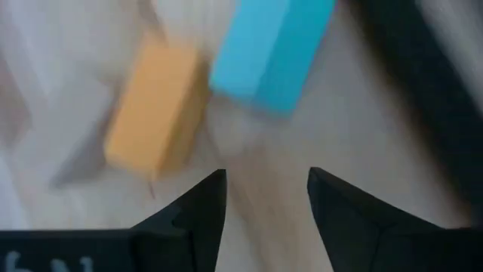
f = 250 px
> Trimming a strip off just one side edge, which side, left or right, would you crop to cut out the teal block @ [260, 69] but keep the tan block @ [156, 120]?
Right
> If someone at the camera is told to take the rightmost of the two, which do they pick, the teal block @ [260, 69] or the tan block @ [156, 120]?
The teal block
